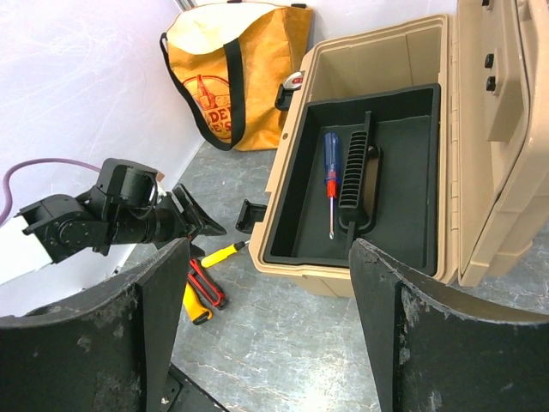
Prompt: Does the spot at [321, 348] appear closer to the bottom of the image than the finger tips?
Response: Yes.

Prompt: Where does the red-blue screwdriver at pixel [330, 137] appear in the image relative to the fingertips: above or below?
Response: The red-blue screwdriver at pixel [330, 137] appears above the fingertips in the image.

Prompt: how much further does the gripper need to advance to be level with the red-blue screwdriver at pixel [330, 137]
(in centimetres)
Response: 34.0cm in the pointing direction.

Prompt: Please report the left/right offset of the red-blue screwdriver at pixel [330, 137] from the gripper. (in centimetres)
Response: My estimate is 9.8cm right.

